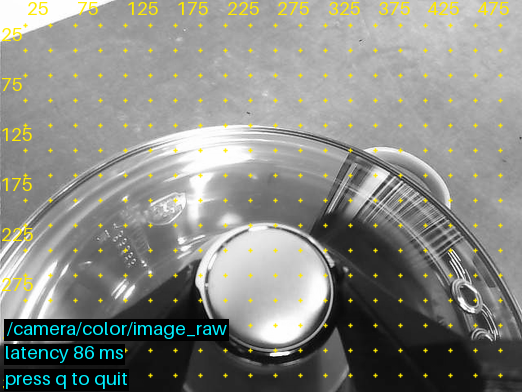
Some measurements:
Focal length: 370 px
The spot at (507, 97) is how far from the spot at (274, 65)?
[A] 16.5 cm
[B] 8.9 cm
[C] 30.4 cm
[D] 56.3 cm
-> [C]
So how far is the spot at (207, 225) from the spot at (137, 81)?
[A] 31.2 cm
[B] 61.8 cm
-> [A]
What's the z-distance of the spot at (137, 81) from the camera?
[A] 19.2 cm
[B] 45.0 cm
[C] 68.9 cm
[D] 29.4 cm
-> [B]
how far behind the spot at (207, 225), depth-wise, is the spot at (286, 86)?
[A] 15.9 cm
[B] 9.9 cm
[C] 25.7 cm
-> [C]
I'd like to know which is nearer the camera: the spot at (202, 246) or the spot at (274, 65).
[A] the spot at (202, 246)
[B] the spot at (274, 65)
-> [A]
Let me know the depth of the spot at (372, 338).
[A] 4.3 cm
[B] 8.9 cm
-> [B]
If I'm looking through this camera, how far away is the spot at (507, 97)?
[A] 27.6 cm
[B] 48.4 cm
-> [B]
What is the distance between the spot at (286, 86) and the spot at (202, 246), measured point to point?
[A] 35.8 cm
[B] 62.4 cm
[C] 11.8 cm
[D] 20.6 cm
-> [A]
